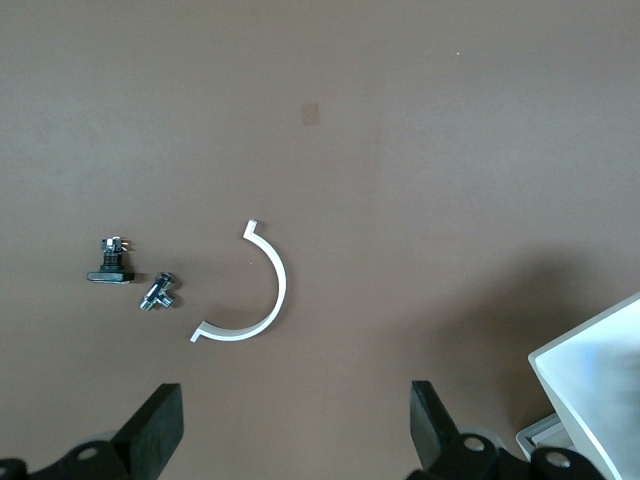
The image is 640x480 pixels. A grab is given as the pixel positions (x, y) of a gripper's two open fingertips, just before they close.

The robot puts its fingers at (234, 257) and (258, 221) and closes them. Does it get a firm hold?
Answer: No

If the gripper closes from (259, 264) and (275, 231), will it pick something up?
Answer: Yes

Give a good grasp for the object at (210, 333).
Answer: [[268, 303], [286, 312]]

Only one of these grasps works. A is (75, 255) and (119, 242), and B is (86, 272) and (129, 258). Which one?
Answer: B

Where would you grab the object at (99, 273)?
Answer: [[100, 234], [131, 289]]

